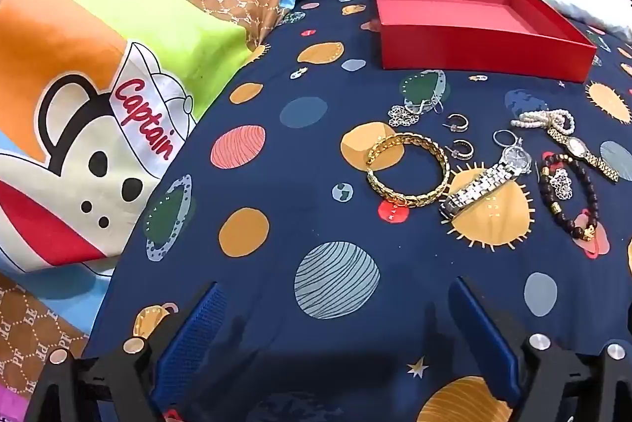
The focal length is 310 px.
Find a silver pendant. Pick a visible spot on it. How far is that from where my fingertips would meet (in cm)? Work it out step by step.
Where the fingertips would meet: pixel (334, 274), depth ≈ 13.1 cm
Silver pendant: pixel (401, 114), depth ≈ 23.4 cm
Forward = object depth − fingertip depth = 23.4 − 13.1 = 10.3 cm
Right of the fingertips ≈ 5.4 cm
Down from the fingertips ≈ -9.9 cm
Straight-line distance = √(forward² + right² + down²) = √(10.3² + 5.4² + (-9.9)²) = 15.3 cm
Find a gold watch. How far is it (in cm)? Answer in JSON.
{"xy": [582, 152], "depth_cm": 18.7}
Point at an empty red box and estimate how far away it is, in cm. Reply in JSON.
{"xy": [483, 55], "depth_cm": 24.3}
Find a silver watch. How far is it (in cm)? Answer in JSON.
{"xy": [488, 180], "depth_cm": 18.3}
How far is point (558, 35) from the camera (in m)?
0.27
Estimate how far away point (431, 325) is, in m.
0.14
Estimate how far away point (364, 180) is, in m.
0.20
